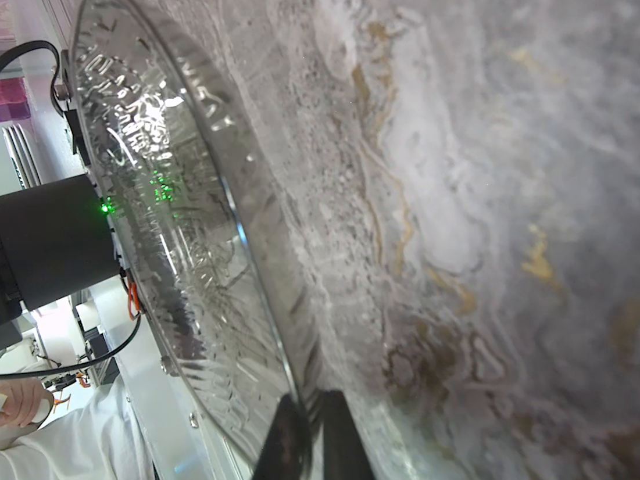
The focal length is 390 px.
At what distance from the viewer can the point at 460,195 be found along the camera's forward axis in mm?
64

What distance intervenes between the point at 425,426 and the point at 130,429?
2.997 ft

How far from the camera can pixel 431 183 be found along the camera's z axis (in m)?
0.068

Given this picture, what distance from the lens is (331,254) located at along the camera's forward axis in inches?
3.84

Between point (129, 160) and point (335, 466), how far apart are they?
145 mm

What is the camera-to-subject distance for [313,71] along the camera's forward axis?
0.260 ft

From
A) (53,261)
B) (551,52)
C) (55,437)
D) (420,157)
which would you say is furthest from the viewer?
(55,437)

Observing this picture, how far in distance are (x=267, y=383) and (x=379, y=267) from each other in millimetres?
69

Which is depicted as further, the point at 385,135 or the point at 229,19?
the point at 229,19

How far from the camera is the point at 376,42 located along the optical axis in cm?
6.5

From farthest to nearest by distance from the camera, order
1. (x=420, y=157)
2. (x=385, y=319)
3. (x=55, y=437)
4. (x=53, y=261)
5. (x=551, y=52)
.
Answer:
1. (x=55, y=437)
2. (x=53, y=261)
3. (x=385, y=319)
4. (x=420, y=157)
5. (x=551, y=52)

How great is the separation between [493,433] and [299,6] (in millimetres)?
86

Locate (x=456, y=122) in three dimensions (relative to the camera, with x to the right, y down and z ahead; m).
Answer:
(0.021, -0.017, 0.060)

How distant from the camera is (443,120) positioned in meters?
0.061

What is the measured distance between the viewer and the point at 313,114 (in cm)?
8.4

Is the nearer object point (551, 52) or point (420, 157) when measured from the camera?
point (551, 52)

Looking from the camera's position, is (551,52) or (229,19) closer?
(551,52)

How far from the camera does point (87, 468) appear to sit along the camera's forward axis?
869mm

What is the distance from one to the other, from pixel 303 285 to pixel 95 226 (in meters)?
0.160

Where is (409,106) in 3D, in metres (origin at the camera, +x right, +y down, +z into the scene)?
(0.015, -0.021, 0.065)

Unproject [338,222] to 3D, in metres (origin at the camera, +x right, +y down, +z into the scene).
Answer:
(0.004, -0.004, 0.091)

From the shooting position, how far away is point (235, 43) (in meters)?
0.097

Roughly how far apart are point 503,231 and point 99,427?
1001 mm
